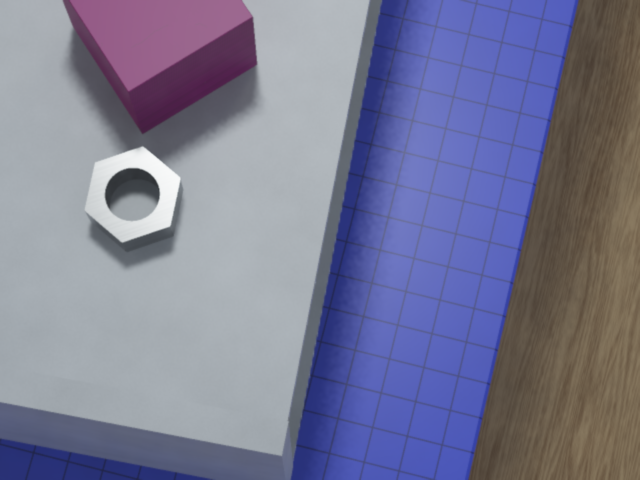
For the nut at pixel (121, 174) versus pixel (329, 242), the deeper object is pixel (329, 242).
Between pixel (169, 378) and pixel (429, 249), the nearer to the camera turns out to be pixel (169, 378).
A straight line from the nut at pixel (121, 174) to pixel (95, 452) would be 22.3 cm long.
